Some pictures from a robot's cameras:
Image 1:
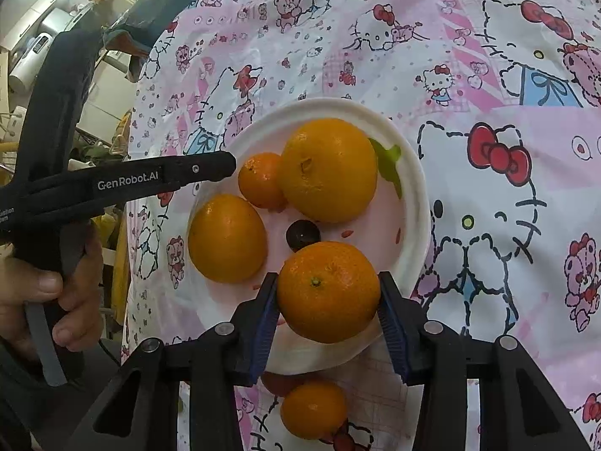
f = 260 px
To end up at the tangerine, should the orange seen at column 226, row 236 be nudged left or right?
Right

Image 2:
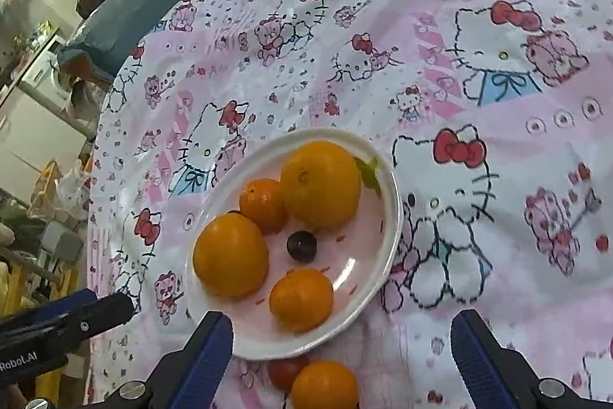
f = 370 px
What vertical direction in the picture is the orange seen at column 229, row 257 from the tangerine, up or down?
Down

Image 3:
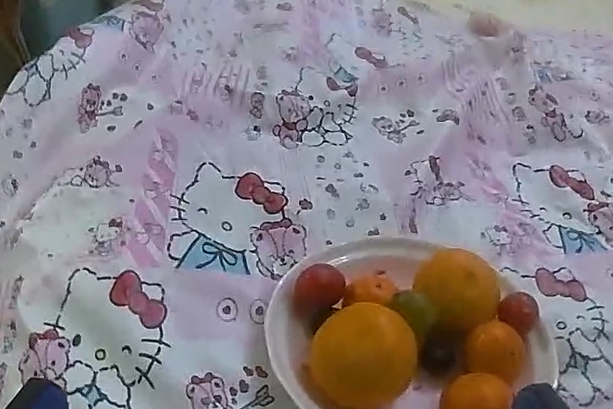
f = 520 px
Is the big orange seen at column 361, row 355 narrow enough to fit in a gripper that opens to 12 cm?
Yep

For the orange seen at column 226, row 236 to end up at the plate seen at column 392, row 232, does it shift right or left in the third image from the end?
Right

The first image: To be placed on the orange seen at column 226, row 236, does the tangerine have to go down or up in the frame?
Down

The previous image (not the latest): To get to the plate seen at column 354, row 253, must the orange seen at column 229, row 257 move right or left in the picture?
Right

